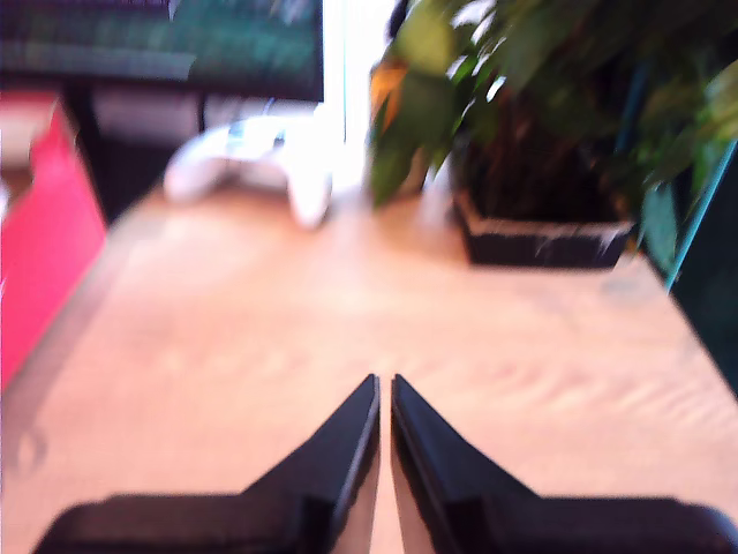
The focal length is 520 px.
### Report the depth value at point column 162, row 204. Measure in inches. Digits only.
19.2

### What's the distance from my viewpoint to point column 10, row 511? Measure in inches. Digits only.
10.2

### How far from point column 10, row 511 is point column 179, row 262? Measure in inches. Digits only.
8.2

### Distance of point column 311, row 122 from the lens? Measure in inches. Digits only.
21.0

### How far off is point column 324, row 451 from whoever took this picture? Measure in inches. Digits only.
3.6

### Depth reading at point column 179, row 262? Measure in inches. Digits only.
16.5

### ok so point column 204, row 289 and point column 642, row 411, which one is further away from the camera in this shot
point column 204, row 289

